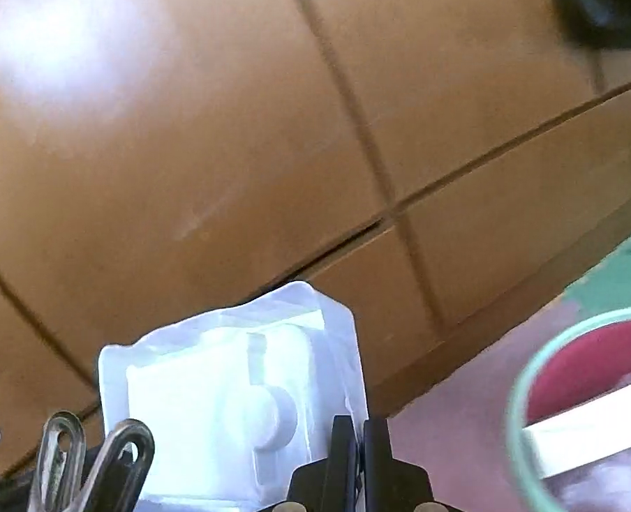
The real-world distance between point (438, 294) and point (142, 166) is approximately 15.6 inches.
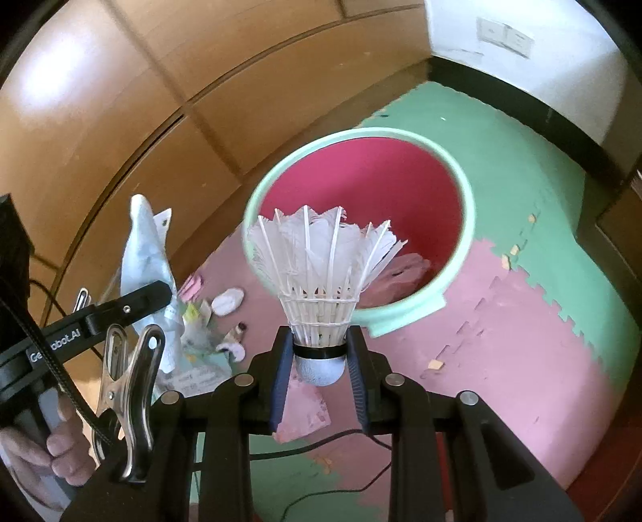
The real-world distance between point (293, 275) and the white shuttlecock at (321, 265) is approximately 0.5 inches.
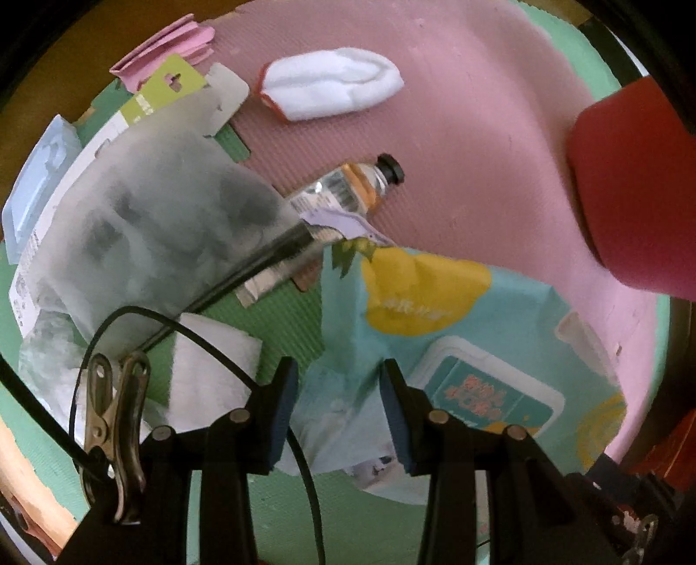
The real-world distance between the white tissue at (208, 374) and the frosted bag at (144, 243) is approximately 3.1 inches.
